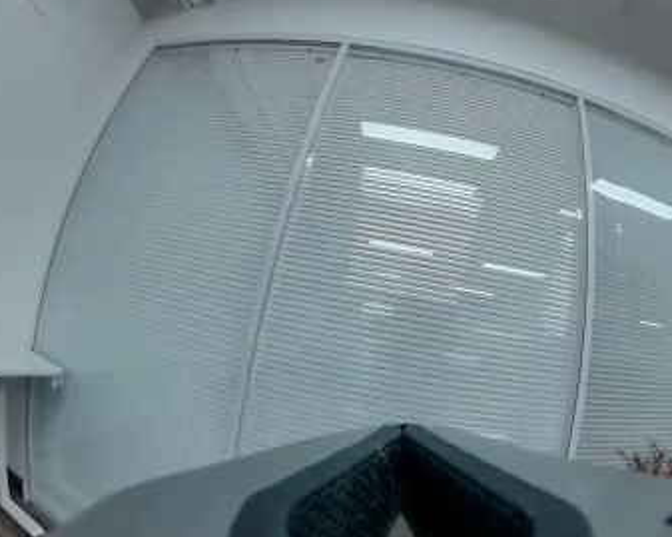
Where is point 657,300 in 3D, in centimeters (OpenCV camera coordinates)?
(118.6, 11.0, 72.9)

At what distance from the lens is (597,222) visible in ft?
2.740

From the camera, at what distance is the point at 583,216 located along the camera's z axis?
0.851 metres

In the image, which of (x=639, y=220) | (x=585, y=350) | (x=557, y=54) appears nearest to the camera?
(x=585, y=350)

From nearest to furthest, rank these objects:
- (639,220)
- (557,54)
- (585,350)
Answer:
(585,350) → (639,220) → (557,54)

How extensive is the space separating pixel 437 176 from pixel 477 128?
0.914 ft

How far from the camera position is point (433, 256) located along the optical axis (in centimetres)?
90.4

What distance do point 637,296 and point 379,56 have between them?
1.412 meters

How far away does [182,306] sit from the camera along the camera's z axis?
0.996 metres

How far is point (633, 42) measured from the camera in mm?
1024

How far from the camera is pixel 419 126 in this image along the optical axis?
1022 millimetres

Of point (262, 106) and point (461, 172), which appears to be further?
point (262, 106)

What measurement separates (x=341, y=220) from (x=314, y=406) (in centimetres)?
58.4

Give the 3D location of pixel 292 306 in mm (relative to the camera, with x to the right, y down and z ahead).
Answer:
(-137, 116, 938)

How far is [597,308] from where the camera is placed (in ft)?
2.527

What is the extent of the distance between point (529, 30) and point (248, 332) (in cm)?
186.3

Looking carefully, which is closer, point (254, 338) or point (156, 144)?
point (254, 338)

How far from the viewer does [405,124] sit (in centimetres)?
103.1

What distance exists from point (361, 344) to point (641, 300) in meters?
1.037

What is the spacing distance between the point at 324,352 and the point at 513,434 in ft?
2.103

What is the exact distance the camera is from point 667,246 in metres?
0.763

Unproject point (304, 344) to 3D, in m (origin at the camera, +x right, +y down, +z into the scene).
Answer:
(-0.100, 0.228, 0.905)
